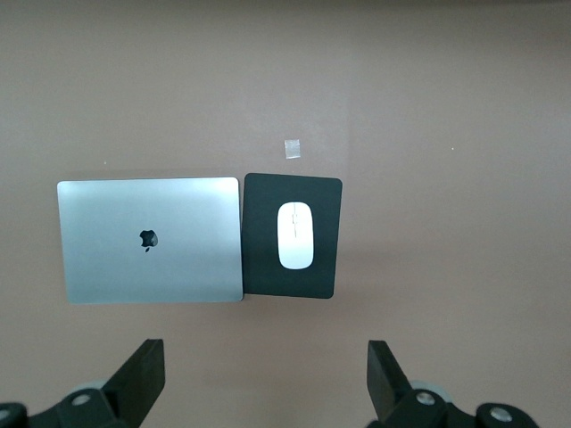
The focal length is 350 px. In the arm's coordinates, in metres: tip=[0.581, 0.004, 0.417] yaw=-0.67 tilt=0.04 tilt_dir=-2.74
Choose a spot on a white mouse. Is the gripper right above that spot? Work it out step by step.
White mouse: at (295, 234)
Where the gripper would land: (287, 223)
Offset right in the picture: about 0.013 m
Offset up in the picture: about -0.020 m
Picture right, in the arm's axes = (cos(yaw), sin(yaw)) = (cos(-0.67), sin(-0.67)) = (0.784, -0.621)
Picture up, in the arm's axes = (-sin(yaw), cos(yaw)) = (0.621, 0.784)
Move = offset right * picture right + offset up * picture up = 0.013 * (0.784, -0.621) + (-0.020) * (0.621, 0.784) = (-0.002, -0.024) m
New position = tip + move = (0.581, 0.004) + (-0.002, -0.024) = (0.579, -0.020) m
Length of the move = sqrt((-0.002)^2 + (-0.024)^2) = 0.024 m
Lined up (within 0.02 m)? 0.024 >= 0.02, so no
